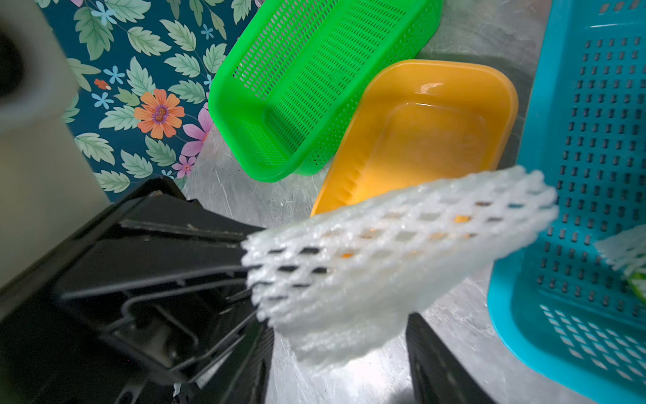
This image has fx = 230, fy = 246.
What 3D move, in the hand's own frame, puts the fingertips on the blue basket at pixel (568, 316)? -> right: 7.7 in, down: 3.2 in, forward: 2.6 in
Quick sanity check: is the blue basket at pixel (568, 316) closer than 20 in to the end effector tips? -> yep
